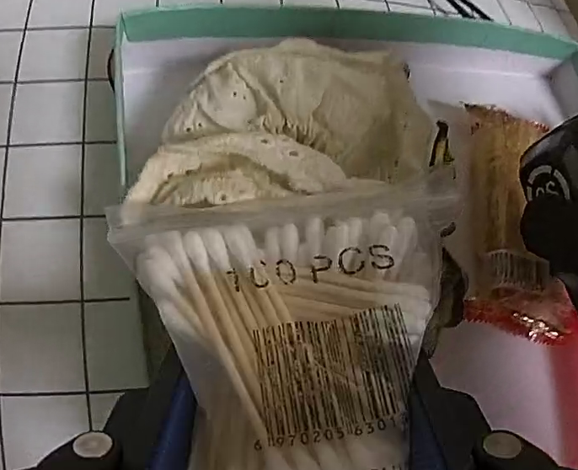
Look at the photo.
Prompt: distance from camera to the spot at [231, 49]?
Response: 7.5 inches

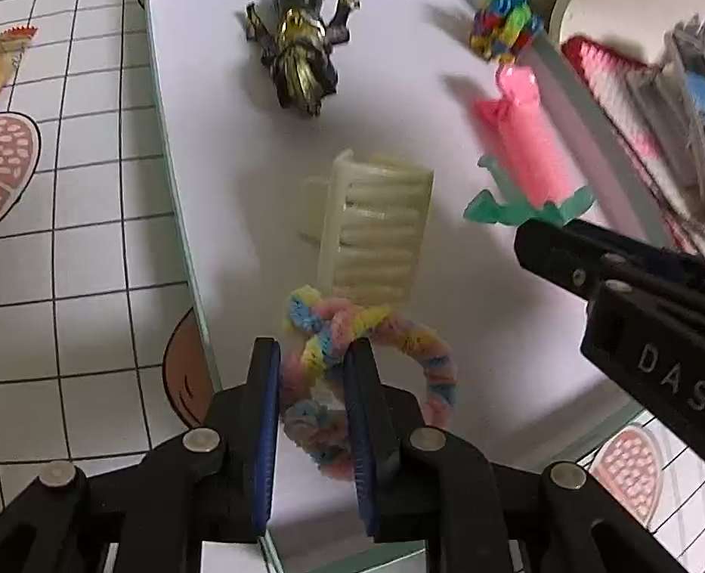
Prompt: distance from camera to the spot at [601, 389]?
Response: 7.6 inches

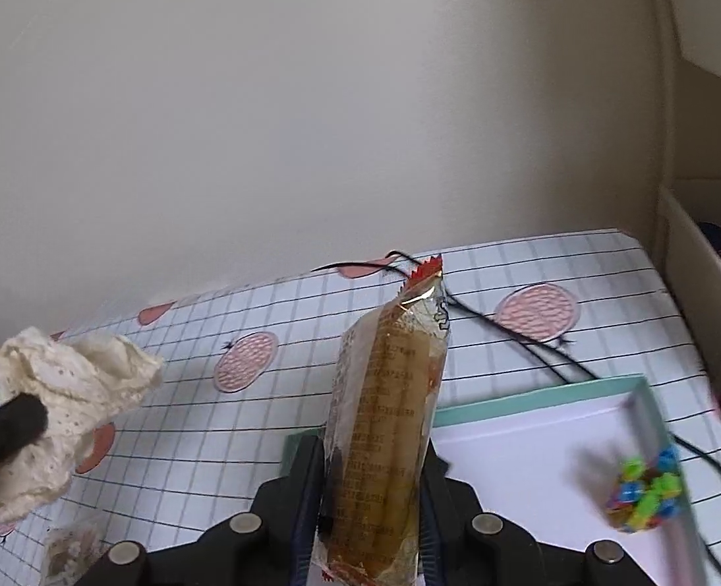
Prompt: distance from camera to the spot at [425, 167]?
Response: 16.1 inches

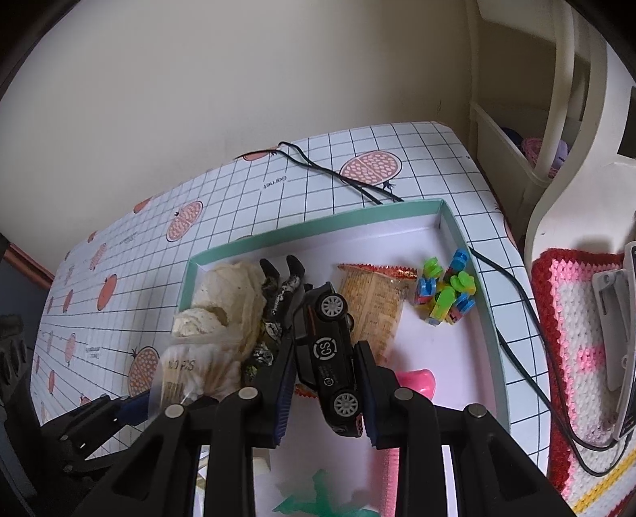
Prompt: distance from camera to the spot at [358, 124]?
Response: 14.6 inches

